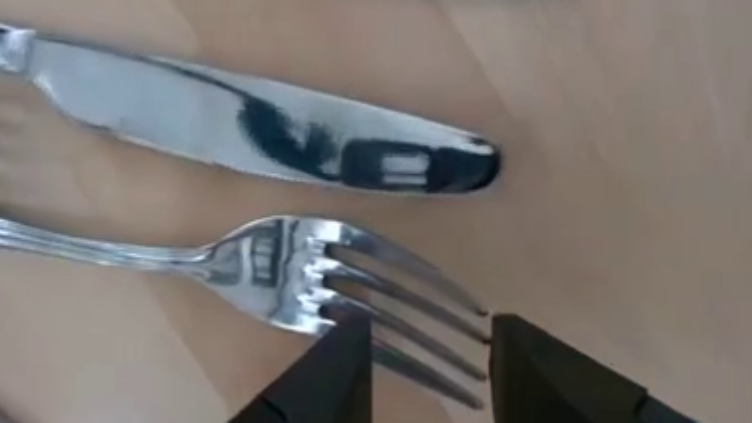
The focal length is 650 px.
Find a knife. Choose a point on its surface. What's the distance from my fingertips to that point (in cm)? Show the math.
Where the fingertips would meet: pixel (432, 350), depth: about 10.9 cm
Knife: pixel (248, 124), depth: about 14.4 cm
Ahead = object depth - fingertip depth = 14.4 - 10.9 = 3.5 cm
Right of the fingertips: about -3.7 cm
Down from the fingertips: about -4.4 cm
Total distance = sqrt(ahead^2 + right^2 + down^2) = sqrt(3.5^2 + (-3.7)^2 + (-4.4)^2) = 6.7 cm
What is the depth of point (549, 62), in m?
0.130
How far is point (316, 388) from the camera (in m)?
0.077
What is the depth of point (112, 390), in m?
0.169
